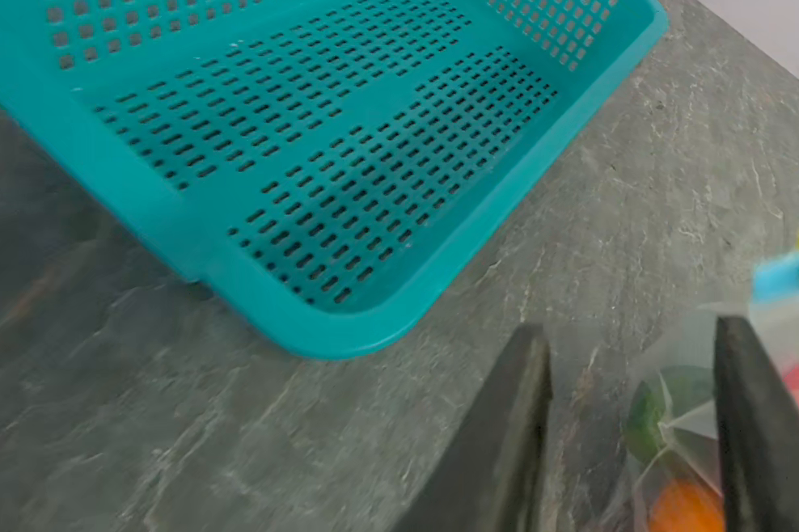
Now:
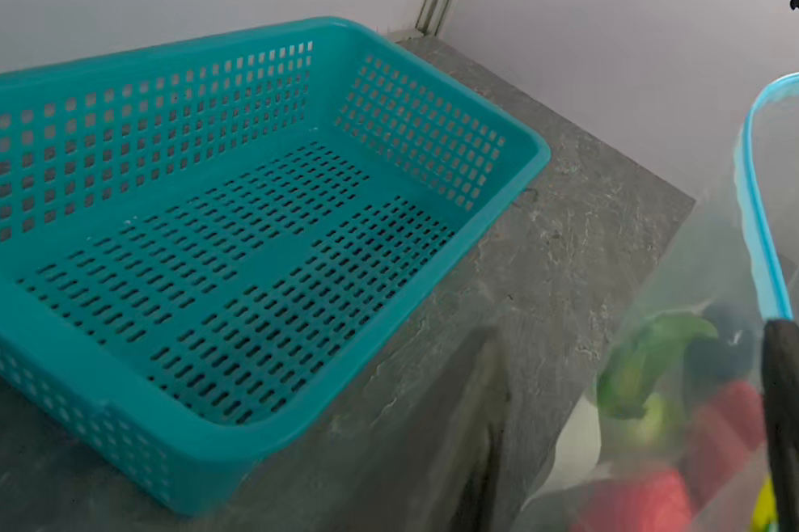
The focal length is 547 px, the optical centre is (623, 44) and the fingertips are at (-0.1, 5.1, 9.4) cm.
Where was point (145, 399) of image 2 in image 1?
[237, 268]
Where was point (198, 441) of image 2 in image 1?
[297, 334]
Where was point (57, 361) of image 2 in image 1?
[140, 216]
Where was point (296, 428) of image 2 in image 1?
[405, 326]
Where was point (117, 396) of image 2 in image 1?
[207, 265]
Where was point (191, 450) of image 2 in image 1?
[290, 343]
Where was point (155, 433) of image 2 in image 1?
[251, 314]
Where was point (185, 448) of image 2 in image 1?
[283, 340]
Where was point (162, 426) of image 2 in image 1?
[257, 306]
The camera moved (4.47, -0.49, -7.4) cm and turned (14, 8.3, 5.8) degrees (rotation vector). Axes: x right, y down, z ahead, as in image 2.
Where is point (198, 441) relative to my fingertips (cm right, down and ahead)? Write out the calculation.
In image 1: (297, 334)
Lens distortion: small
Without the rotation = (297, 334) rotated by (-14, -8.3, -5.8) degrees = (141, 639)
Parallax in y = 639 - 441 = 198 px
Pixels from centre = 639 - 44 = 595 px
Depth = (focal length * move down - pixels from centre * move ahead) / parallax = (547 * (-0.49) - 595 * (-7.4)) / 198 = (-268.03 - (-4403)) / 198 = 4134.97 / 198 = 20.9 cm
Right of the camera: about -16.3 cm
Down from the camera: about 14.3 cm
Offset = (right, down, depth) - fingertips = (-16.3, 14.3, 20.9) - (-0.1, 5.1, 9.4) = (-16.2, 9.2, 11.5) cm
Between the fingers? no
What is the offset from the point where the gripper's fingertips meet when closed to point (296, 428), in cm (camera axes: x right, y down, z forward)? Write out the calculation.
In image 1: (405, 326)
Lens distortion: small
Without the rotation = (405, 326) rotated by (-14, -8.3, -5.8) degrees = (298, 591)
Parallax in y = 591 - 428 = 163 px
Pixels from centre = 591 - 44 = 547 px
Depth = (focal length * move down - pixels from centre * move ahead) / parallax = (547 * (-0.49) - 547 * (-7.4)) / 163 = (-268.03 - (-4047.8)) / 163 = 3779.77 / 163 = 23.2 cm
Right of the camera: about -14.0 cm
Down from the camera: about 15.3 cm
Offset = (right, down, depth) - fingertips = (-14.0, 15.3, 23.2) - (-0.1, 5.1, 9.4) = (-13.9, 10.2, 13.8) cm
Between the fingers? no
